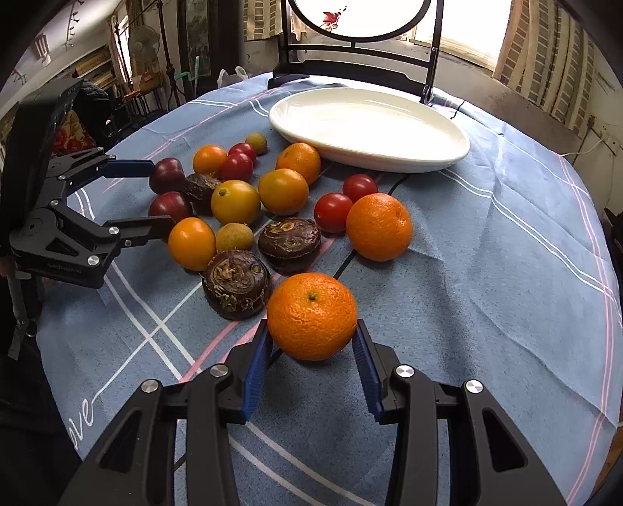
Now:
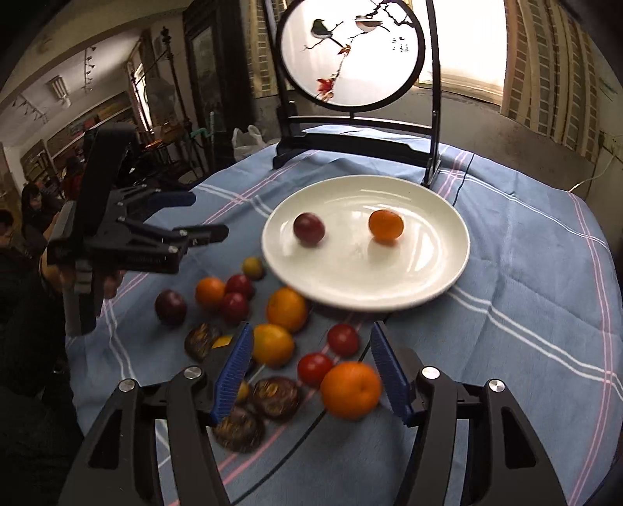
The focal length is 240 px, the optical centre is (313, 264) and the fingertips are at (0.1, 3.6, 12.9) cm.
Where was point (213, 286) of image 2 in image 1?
[215, 150]
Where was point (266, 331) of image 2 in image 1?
[277, 174]
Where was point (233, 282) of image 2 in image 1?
[236, 148]
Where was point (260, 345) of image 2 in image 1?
[270, 186]
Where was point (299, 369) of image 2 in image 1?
[317, 210]
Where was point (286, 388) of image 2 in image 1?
[305, 225]
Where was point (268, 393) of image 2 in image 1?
[283, 229]
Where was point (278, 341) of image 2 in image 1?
[292, 182]
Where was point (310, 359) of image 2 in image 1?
[330, 197]
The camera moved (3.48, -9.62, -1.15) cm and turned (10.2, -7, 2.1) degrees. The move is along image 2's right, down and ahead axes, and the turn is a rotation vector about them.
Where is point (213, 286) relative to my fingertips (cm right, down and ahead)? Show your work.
Same point in image 1: (215, 150)
Lens distortion: too large to triangulate
Estimated depth ≈ 24.7 cm
Right of the camera ≈ -10.9 cm
Down from the camera ≈ 2.3 cm
Offset = (right, down, depth) − fingertips = (-10.9, 2.3, 24.7) − (0.1, 3.6, 12.9) = (-11.0, -1.3, 11.8) cm
Between the fingers? no
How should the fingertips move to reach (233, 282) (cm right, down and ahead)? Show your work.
Same point in image 1: (236, 148)
Lens distortion: too large to triangulate
Estimated depth ≈ 25.6 cm
Right of the camera ≈ -8.9 cm
Down from the camera ≈ 2.0 cm
Offset = (right, down, depth) − fingertips = (-8.9, 2.0, 25.6) − (0.1, 3.6, 12.9) = (-9.0, -1.6, 12.7) cm
Between the fingers? no
